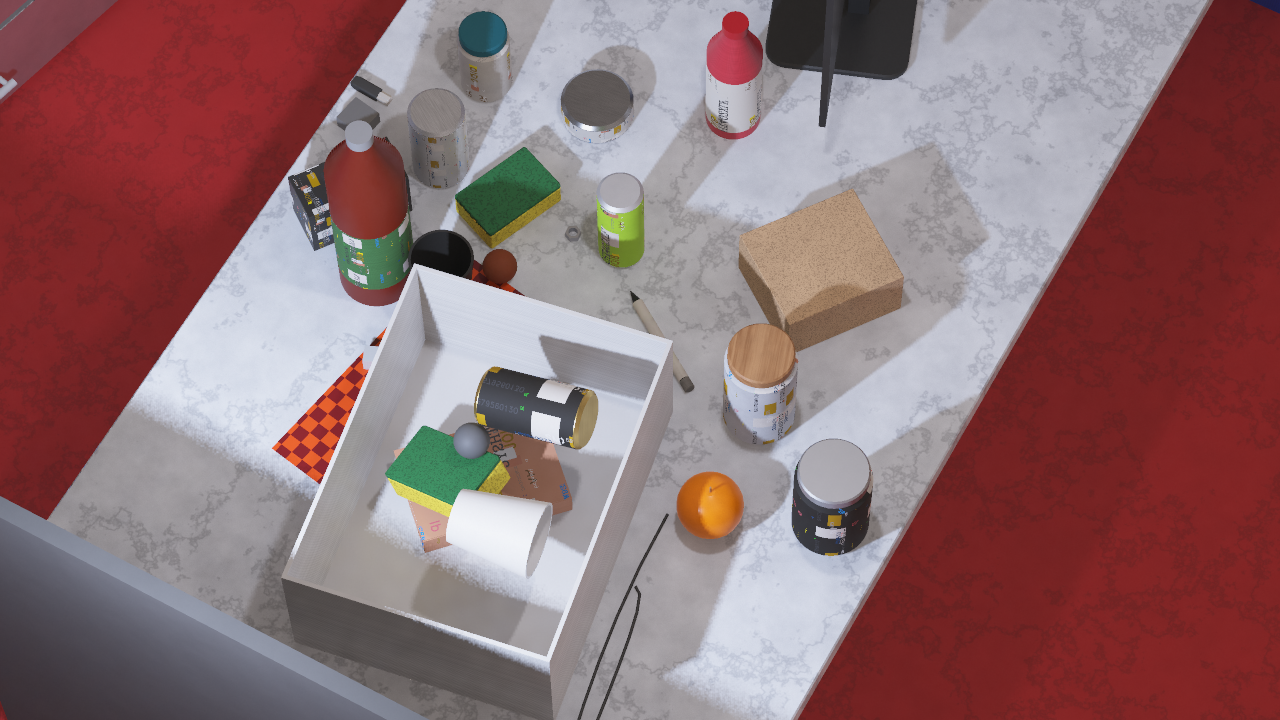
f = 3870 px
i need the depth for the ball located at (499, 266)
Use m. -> 4.40
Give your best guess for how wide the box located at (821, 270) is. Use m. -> 0.16
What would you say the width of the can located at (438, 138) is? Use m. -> 0.06
